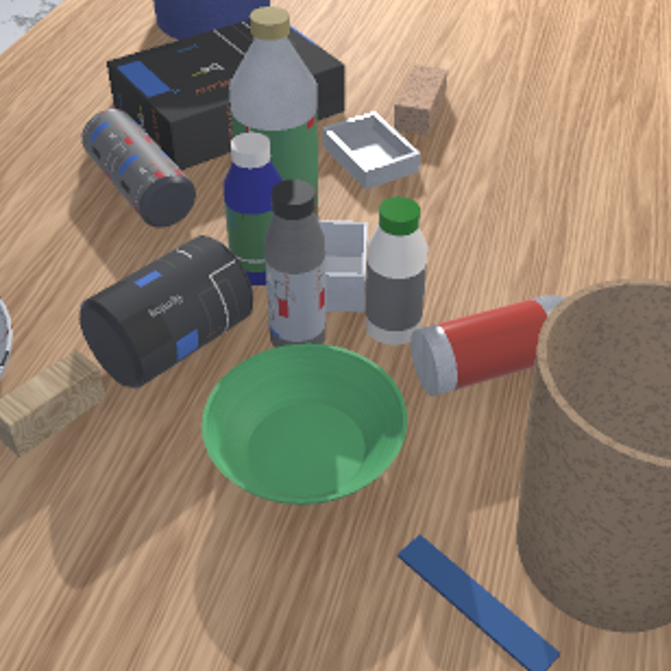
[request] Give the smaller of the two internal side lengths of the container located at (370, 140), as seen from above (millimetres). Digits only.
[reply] 52
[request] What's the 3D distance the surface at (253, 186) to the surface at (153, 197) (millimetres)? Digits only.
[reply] 127
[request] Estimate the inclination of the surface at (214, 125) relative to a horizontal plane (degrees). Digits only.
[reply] 90
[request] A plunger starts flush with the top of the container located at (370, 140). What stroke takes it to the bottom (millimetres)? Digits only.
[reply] 17
